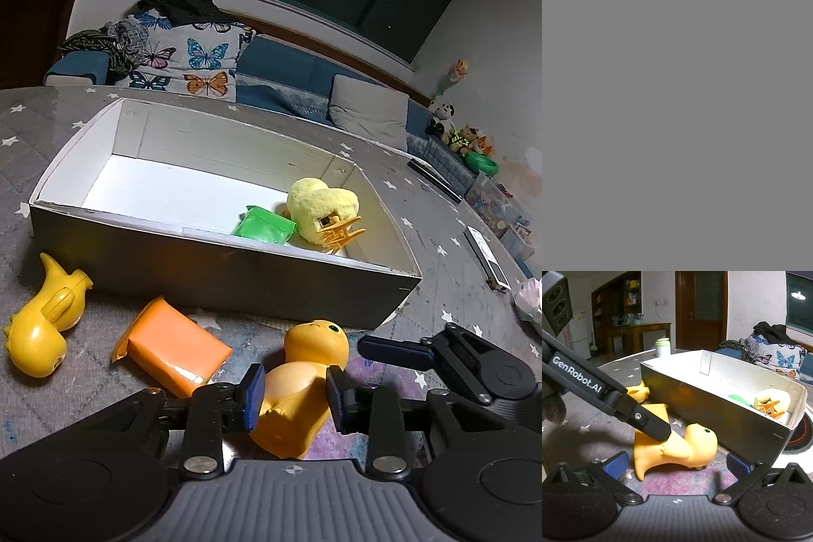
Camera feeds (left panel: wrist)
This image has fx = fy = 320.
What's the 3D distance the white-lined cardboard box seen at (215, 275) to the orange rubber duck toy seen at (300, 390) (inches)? 3.5 inches
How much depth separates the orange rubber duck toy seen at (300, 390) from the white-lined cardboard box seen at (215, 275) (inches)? 2.0 inches
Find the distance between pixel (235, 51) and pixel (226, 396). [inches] 67.0 inches
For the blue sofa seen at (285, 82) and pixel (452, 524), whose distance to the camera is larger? the blue sofa seen at (285, 82)
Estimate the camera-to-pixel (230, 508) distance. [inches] 1.8 inches
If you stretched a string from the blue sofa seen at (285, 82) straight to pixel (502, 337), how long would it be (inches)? 73.0 inches
